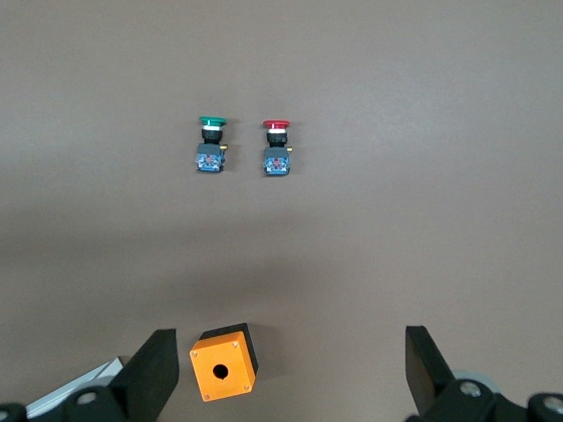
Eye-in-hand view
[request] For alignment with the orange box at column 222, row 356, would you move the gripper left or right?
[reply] Left for the orange box at column 222, row 356.
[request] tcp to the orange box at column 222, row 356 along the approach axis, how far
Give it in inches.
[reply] 14.1in along the approach axis.
